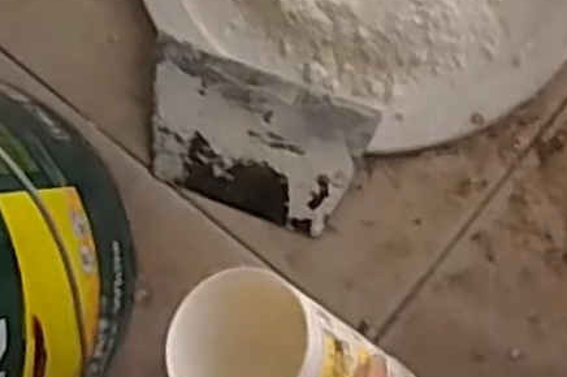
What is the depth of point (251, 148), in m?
0.594
